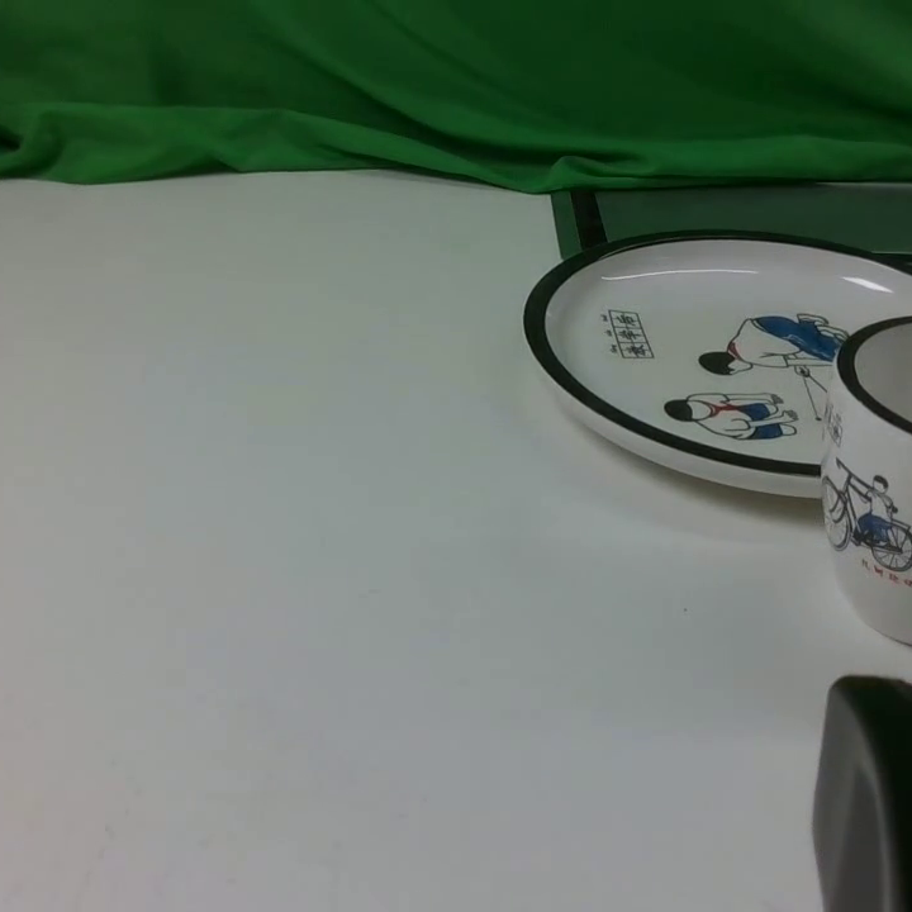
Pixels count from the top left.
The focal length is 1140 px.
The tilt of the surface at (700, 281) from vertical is 67 degrees.
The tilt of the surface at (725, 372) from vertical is 90 degrees.
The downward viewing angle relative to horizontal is 34 degrees.
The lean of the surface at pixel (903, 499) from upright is 7 degrees.
